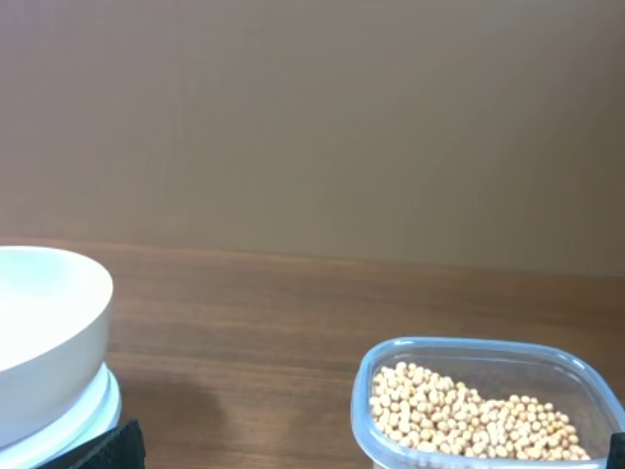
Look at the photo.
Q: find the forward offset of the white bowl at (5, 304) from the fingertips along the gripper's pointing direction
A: 234 millimetres
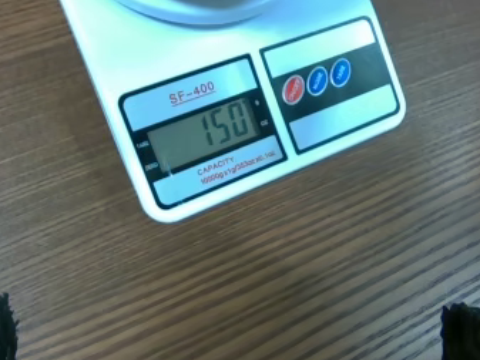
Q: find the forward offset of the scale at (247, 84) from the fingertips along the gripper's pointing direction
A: 147 millimetres
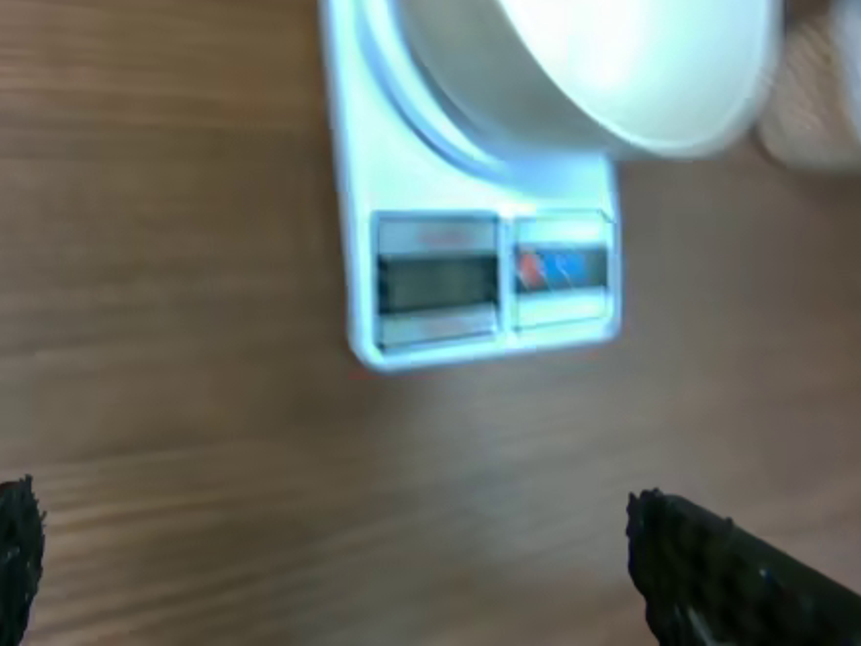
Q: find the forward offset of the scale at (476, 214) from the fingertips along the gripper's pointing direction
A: 193 millimetres
